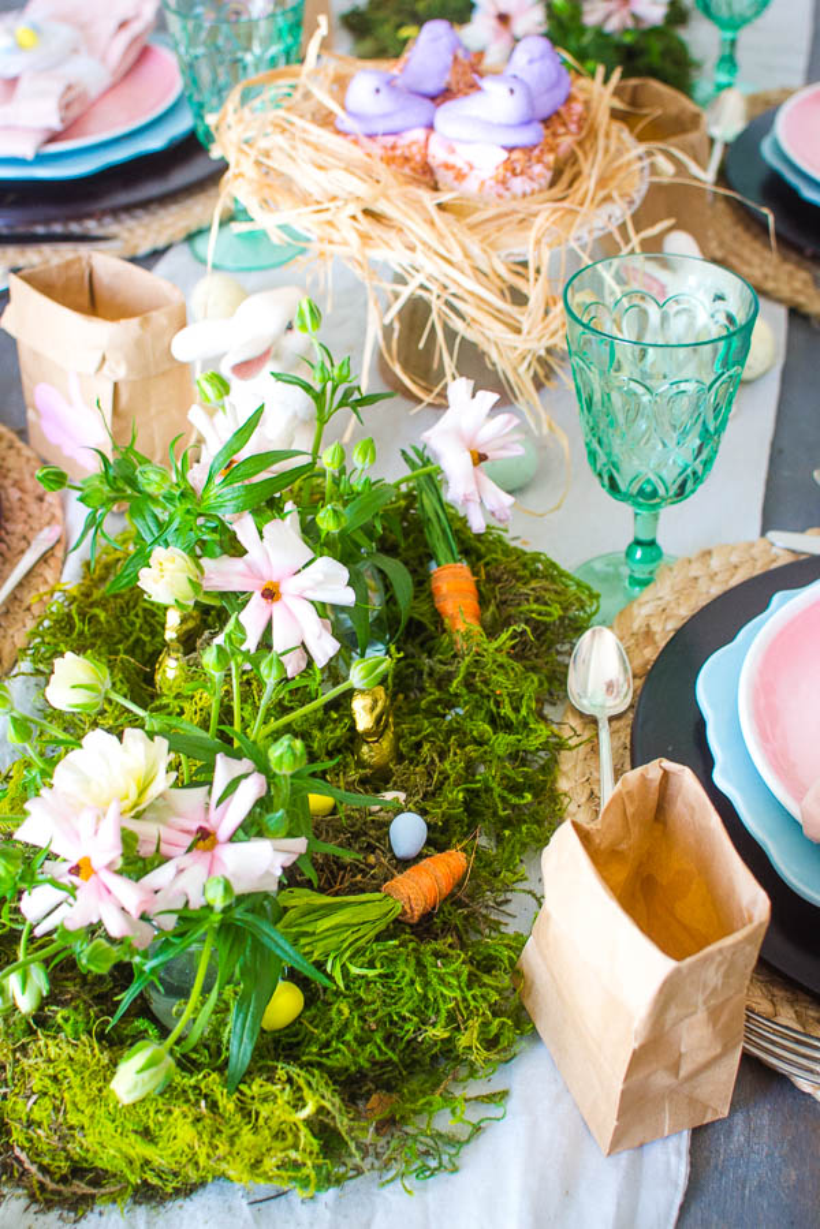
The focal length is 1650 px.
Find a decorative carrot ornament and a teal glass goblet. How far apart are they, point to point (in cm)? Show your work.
Decorative carrot ornament: at (444, 557), depth ≈ 80.7 cm
Teal glass goblet: at (653, 389), depth ≈ 76.6 cm
Offset across the image ≈ 12.3 cm
Depth offset = 80.7 - 76.6 = 4.1 cm
Distance = √(offset across the image² + depth offset²) = √(12.3² + 4.1²) = 13.0 cm
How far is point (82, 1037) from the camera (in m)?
0.64
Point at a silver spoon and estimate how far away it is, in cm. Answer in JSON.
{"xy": [600, 691], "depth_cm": 74.9}
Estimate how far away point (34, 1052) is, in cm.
64.0
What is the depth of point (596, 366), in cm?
77.6
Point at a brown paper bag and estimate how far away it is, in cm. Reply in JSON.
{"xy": [645, 959], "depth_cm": 58.1}
